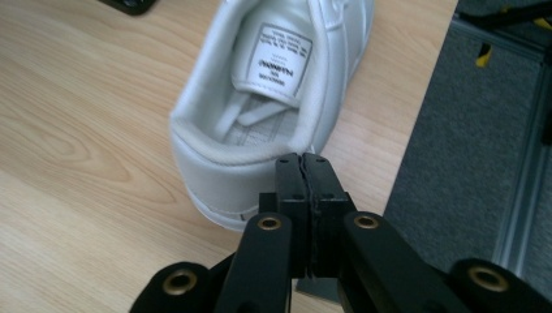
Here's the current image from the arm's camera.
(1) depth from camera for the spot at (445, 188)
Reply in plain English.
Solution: The spot at (445, 188) lies at roughly 0.947 meters from the camera.
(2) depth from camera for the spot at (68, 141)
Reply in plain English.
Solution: The spot at (68, 141) lies at roughly 0.218 meters from the camera.
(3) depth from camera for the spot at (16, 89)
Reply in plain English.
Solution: The spot at (16, 89) lies at roughly 0.230 meters from the camera.
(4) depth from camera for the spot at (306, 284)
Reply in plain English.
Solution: The spot at (306, 284) lies at roughly 0.190 meters from the camera.
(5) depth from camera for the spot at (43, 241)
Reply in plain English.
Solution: The spot at (43, 241) lies at roughly 0.193 meters from the camera.
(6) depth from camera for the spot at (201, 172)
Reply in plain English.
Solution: The spot at (201, 172) lies at roughly 0.132 meters from the camera.
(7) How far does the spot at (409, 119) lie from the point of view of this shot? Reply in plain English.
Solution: The distance between the camera and the spot at (409, 119) comes out to 0.238 meters.
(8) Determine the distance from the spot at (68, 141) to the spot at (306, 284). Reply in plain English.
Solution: The segment joining the spot at (68, 141) and the spot at (306, 284) has a length of 0.208 meters.
